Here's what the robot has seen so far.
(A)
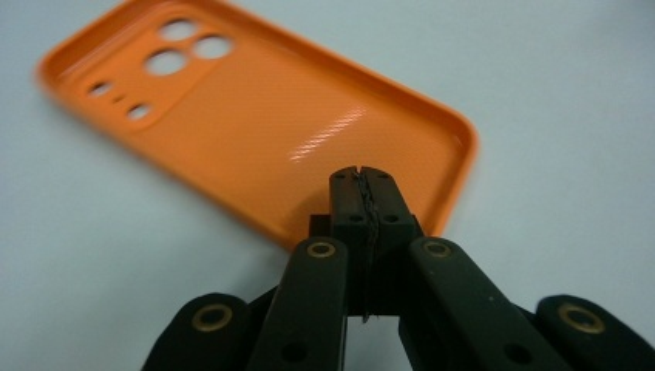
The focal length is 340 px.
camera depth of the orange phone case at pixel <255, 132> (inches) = 5.0
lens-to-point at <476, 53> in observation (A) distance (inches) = 6.2
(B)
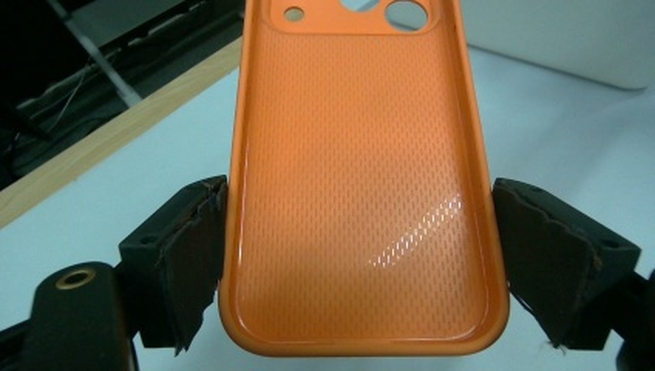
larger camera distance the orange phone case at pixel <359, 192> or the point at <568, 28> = point at <568, 28>
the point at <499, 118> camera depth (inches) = 11.2
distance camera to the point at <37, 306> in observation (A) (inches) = 3.8
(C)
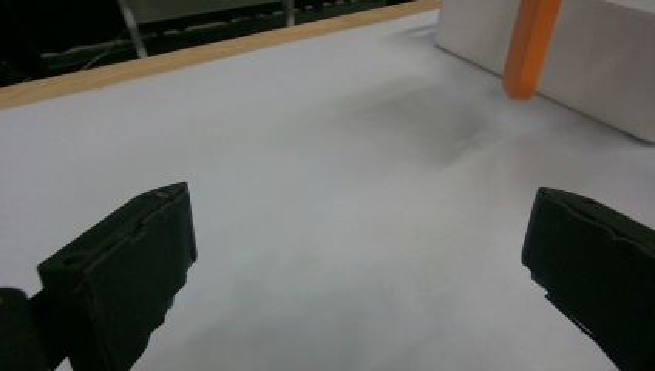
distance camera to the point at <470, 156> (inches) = 10.8
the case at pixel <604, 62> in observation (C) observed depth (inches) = 11.4
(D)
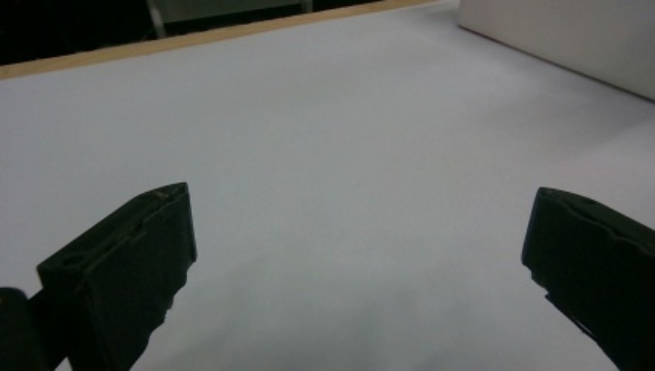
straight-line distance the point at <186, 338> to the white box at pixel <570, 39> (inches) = 16.9
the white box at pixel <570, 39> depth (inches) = 13.5
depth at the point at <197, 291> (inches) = 6.5
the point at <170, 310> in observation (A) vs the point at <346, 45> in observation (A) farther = point at <346, 45> in observation (A)
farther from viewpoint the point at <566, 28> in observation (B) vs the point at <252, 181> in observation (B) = point at <566, 28> in observation (B)
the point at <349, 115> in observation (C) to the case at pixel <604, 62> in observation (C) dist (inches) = 8.9
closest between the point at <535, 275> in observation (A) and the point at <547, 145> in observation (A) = point at <535, 275> in observation (A)
